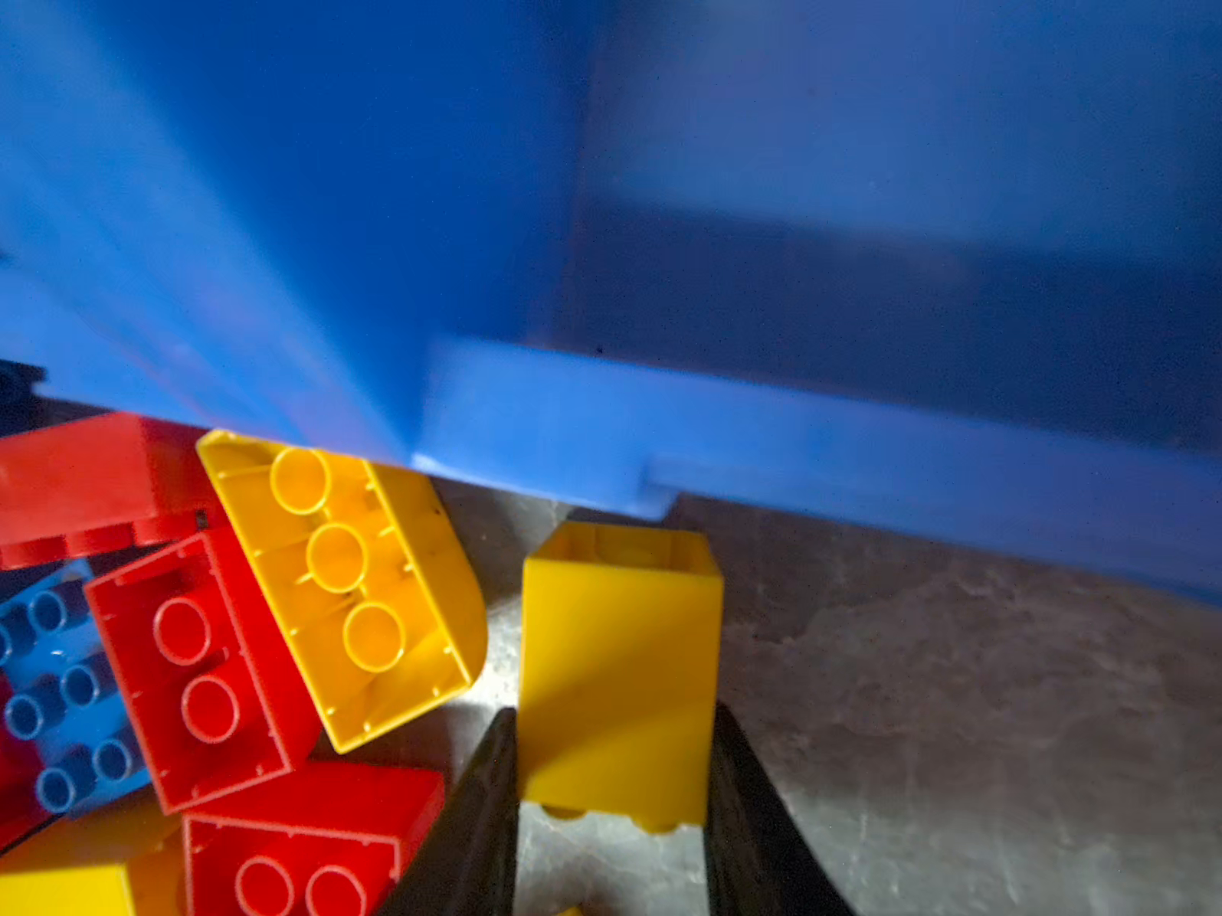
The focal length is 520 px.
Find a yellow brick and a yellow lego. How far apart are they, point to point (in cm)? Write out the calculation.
Yellow brick: pixel (103, 866), depth ≈ 10.0 cm
Yellow lego: pixel (624, 588), depth ≈ 8.2 cm
Difference in the image plane ≈ 11.4 cm
Depth difference = 10.0 - 8.2 = 1.8 cm
Total distance = sqrt(difference in the image plane^2 + depth difference^2) = sqrt(11.4^2 + 1.8^2) = 11.5 cm
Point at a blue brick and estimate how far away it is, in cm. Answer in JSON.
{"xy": [37, 639], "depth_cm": 11.3}
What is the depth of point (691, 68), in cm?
10.4
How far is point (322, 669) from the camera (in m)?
0.101
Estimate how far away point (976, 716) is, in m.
0.105
